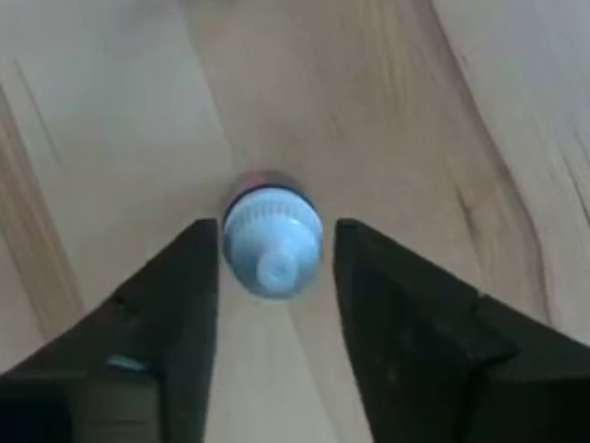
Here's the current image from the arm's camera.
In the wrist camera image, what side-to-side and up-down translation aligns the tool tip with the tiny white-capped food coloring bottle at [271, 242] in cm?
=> To aim the arm at the tiny white-capped food coloring bottle at [271, 242], jog it 0.4 cm to the left and 0.8 cm up.
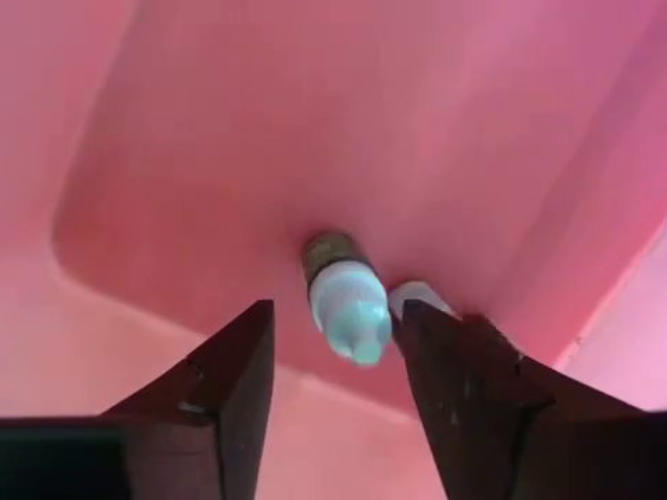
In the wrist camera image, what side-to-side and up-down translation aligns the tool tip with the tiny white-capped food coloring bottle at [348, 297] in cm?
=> To aim the arm at the tiny white-capped food coloring bottle at [348, 297], jog it 0.1 cm to the left and 1.2 cm up.
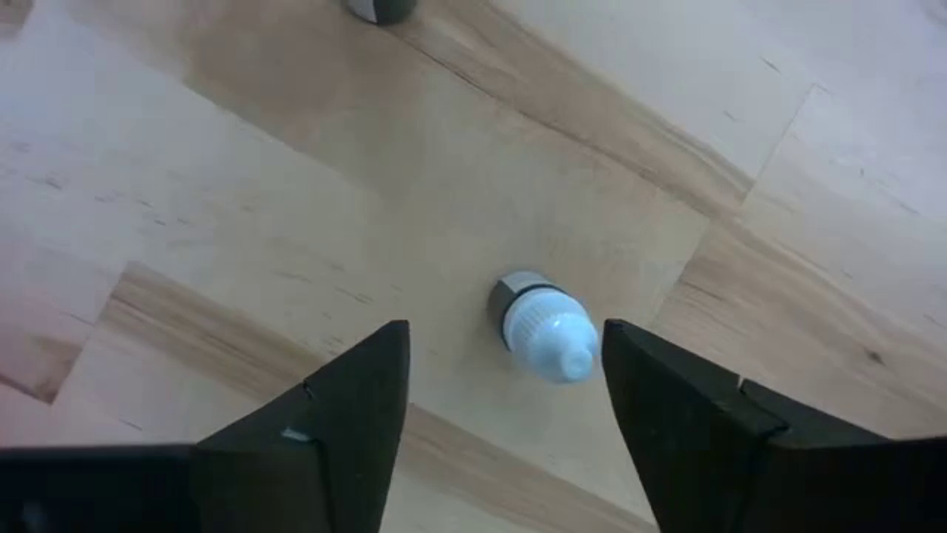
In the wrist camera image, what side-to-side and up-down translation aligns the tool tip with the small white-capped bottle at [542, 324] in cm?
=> To aim the arm at the small white-capped bottle at [542, 324], jog it 0.4 cm to the right and 1.1 cm up.
